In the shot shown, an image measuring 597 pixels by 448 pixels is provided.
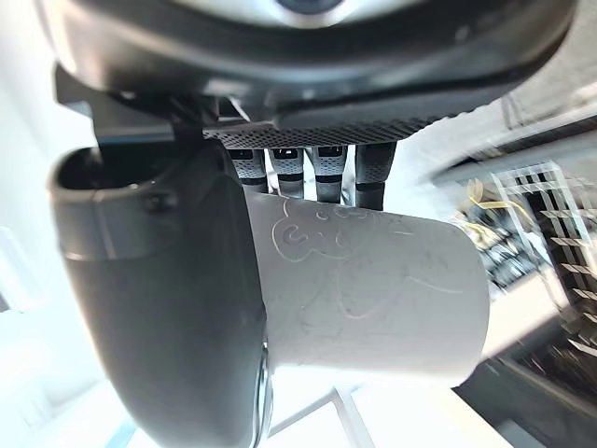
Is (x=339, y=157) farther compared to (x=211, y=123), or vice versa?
(x=339, y=157)

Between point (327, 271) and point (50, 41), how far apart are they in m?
0.08

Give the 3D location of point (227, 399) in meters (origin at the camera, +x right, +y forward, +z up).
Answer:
(-0.018, 0.063, -0.039)

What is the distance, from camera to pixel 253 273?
0.227ft

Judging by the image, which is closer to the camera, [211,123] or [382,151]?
[211,123]

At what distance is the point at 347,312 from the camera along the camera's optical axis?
0.08 meters

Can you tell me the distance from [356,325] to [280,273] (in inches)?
1.09

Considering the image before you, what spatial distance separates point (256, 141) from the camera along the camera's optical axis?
0.273 ft

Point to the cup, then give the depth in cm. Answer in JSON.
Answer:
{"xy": [374, 279], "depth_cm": 8.8}

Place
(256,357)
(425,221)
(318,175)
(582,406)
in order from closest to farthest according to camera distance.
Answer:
(256,357), (425,221), (318,175), (582,406)

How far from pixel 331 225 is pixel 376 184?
4.6 centimetres

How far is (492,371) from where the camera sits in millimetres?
447

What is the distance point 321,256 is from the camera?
8.9 cm

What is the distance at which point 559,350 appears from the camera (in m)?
0.44

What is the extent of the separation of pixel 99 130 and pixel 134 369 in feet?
0.14

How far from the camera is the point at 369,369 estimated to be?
0.08m

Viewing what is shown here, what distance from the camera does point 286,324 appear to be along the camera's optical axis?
8.2 centimetres

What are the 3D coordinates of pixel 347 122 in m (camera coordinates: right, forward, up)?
(0.009, 0.060, 0.022)
